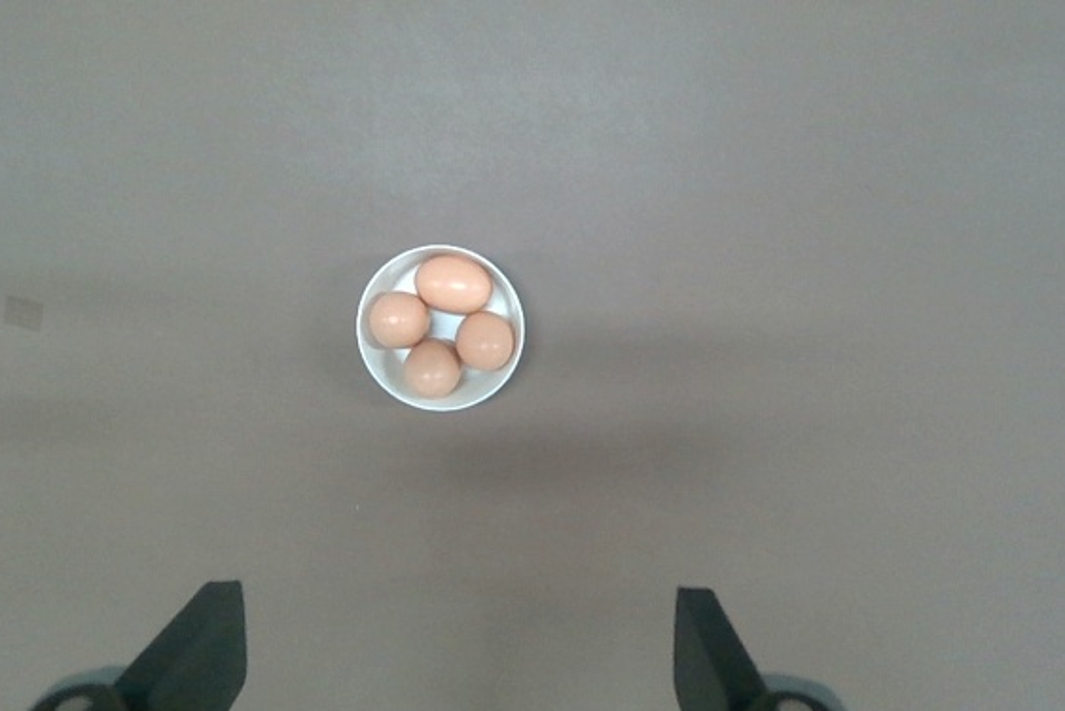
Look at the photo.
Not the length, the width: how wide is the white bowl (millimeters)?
approximately 121 mm

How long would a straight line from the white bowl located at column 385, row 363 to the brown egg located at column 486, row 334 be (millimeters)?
approximately 80 mm

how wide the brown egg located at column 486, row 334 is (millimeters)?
approximately 41 mm

